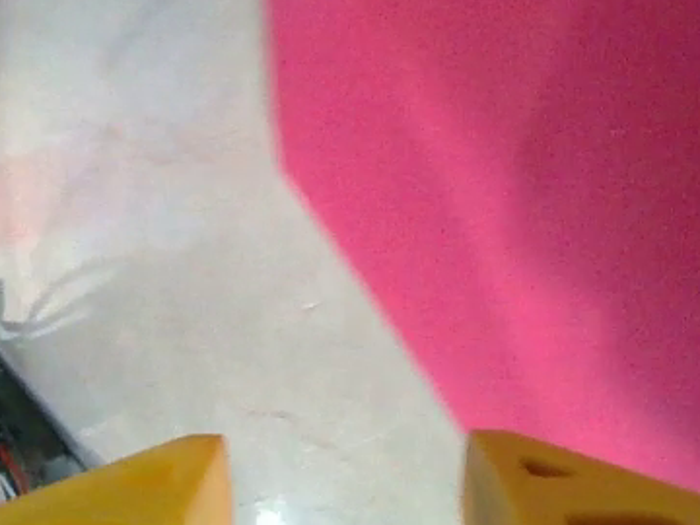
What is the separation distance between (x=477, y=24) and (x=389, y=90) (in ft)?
0.08

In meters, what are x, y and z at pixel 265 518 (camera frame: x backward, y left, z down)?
(-0.221, 0.024, 0.071)

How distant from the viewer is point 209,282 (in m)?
0.21

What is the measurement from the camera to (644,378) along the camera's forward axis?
113mm

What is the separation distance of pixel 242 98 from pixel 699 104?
10.4cm

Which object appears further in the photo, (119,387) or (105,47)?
(119,387)

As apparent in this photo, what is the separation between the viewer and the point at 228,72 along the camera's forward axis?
17.2cm

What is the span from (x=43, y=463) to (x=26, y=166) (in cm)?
15.3

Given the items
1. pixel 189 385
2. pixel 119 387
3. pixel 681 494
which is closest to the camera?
pixel 681 494

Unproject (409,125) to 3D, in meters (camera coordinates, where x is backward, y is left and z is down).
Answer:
(-0.133, -0.010, -0.024)

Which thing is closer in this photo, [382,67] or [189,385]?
[382,67]

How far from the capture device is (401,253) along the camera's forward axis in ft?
0.48

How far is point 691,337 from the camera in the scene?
4.14 inches

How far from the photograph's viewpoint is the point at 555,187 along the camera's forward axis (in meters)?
0.11

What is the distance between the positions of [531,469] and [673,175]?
0.143 feet

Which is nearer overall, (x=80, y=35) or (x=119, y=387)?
(x=80, y=35)

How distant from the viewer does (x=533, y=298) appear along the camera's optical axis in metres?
0.12

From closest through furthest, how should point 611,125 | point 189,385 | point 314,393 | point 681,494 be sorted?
point 681,494 < point 611,125 < point 314,393 < point 189,385

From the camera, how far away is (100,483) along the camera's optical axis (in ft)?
0.26

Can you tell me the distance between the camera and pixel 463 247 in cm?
13.2

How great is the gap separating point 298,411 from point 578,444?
81 mm

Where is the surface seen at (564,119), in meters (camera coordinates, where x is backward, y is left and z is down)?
(-0.110, -0.031, -0.021)

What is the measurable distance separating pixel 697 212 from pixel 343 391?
94 millimetres
